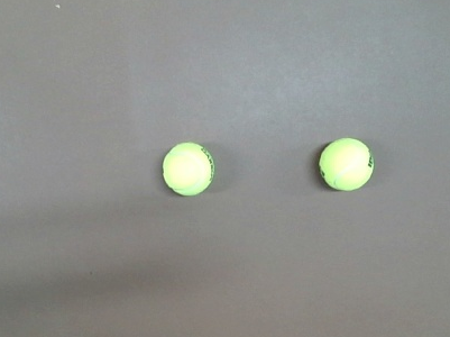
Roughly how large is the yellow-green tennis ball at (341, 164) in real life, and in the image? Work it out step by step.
True size ≈ 6.7 cm
Edge pixels: (319, 164), (373, 164)
Size in the image = 373 − 319 = 54 px
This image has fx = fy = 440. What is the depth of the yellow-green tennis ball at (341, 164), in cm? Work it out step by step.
Distance = focal length × true size / size in the image = 440 × 6.7 / 54 = 54.6 cm
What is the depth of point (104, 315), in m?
0.64
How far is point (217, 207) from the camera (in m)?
0.61
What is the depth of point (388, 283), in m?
0.63
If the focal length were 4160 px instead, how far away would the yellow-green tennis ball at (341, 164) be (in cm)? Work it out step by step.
Distance = focal length × true size / size in the image = 4160 × 6.7 / 54 = 516.1 cm
